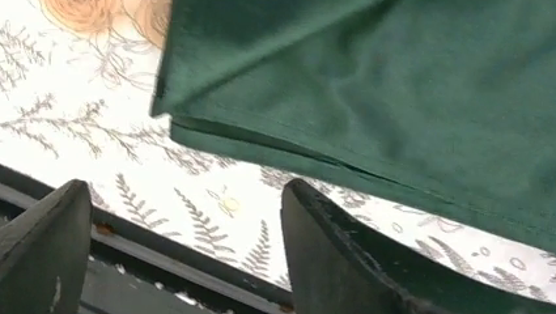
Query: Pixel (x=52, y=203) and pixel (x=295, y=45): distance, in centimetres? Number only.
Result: 11.0
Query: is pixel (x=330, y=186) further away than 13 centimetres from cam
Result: Yes.
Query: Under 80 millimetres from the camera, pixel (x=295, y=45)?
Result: No.
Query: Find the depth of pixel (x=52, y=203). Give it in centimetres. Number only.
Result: 11.9
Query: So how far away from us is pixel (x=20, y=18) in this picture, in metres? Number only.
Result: 0.229
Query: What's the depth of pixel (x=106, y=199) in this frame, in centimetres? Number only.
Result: 27.9
